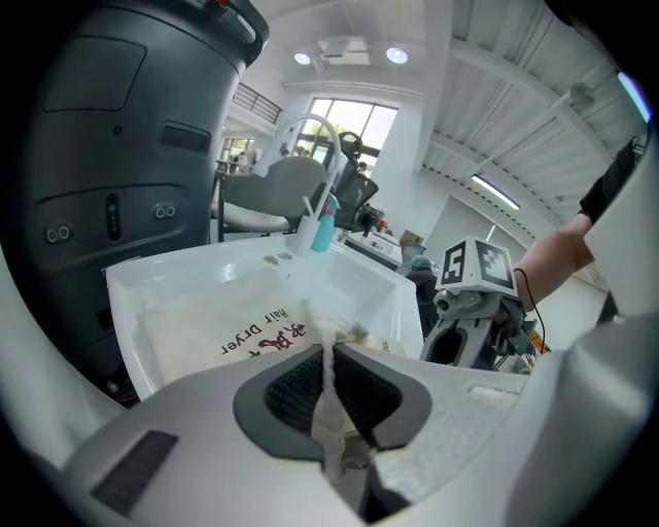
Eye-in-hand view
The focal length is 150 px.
Farther one, the cloth seen at column 327, row 396 or point column 224, row 238? -> point column 224, row 238
What's the range from the camera to point column 414, row 180? Give it in centimeters. -> around 370.7 cm
What's the distance from my viewpoint to point column 465, row 268? Give it in centimeters. -> around 14.5 cm
Compare the depth of point column 407, row 176 and point column 357, row 293; which is closer to the camera? -> point column 357, row 293
